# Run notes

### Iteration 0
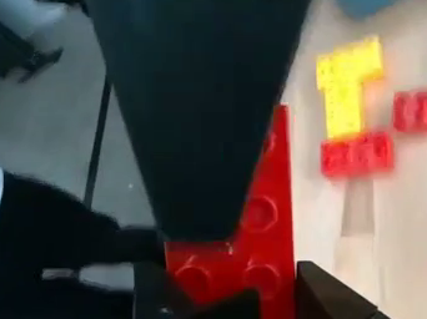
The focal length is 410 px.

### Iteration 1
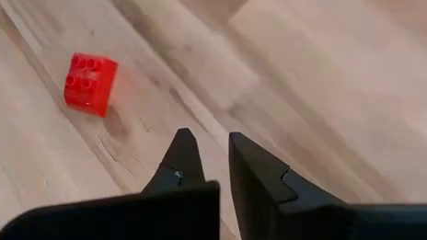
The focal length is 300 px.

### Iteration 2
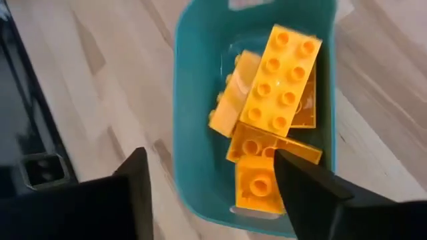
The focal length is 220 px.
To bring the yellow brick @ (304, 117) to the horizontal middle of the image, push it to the left.
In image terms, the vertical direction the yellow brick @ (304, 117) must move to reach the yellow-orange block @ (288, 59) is up.
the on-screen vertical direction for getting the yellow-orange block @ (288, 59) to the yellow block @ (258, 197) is down
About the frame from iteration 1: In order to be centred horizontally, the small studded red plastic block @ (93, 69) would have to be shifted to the right.
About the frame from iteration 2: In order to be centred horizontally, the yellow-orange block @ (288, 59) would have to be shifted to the left.
